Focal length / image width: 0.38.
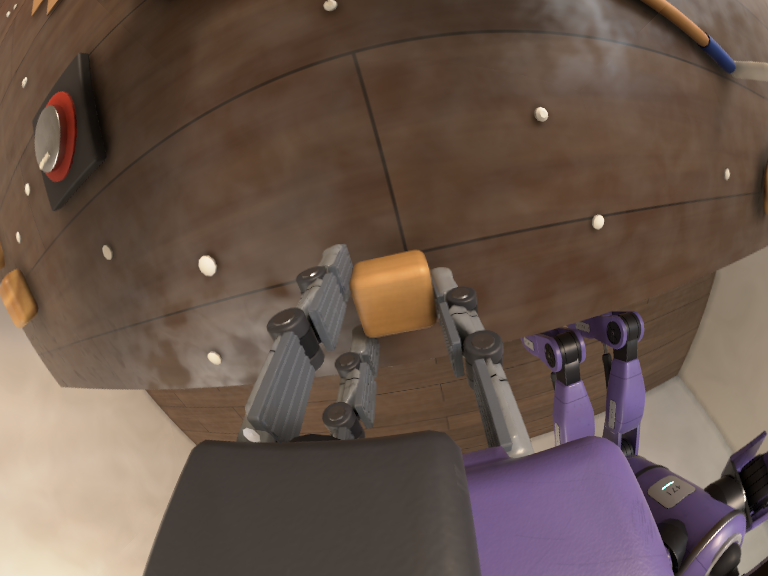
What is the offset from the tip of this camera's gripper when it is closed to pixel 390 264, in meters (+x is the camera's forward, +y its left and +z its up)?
(-0.008, 0.004, 0.024)

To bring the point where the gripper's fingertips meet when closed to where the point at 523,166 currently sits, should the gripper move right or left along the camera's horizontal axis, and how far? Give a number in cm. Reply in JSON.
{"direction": "right", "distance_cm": 8.5}

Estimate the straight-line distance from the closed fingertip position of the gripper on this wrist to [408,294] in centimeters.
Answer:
1.6

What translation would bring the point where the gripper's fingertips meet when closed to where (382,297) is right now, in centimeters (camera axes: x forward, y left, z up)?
(-1.2, 0.8, 0.8)

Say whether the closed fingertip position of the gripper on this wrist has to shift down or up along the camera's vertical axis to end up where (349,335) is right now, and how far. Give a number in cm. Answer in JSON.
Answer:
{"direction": "down", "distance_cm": 2.6}

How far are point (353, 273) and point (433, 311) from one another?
1.79 inches

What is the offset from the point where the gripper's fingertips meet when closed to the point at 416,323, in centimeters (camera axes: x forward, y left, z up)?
(-0.4, -1.0, -0.6)

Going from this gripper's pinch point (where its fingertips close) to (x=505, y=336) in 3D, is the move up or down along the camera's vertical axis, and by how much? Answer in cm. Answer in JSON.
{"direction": "down", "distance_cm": 2.9}

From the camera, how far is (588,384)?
1.359m

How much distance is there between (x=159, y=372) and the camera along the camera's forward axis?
0.272m

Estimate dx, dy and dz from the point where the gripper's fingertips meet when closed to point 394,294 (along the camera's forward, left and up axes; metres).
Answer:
(-0.012, 0.002, 0.009)

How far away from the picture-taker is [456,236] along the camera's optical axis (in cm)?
19.2

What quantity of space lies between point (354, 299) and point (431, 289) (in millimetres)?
39

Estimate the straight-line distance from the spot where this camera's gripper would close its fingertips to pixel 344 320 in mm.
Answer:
83

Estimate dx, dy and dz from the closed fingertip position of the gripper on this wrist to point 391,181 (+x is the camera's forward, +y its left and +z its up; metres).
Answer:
(0.021, 0.003, 0.080)

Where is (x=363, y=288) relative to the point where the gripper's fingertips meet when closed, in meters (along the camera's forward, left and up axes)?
(-0.014, 0.017, 0.012)

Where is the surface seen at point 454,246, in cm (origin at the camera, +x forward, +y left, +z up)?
(19.5, -4.9, 2.9)

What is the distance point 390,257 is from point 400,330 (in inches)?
1.53

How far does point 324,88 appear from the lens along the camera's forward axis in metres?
0.146

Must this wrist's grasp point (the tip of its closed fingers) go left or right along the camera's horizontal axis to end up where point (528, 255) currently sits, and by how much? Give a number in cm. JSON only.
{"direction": "right", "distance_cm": 10.0}
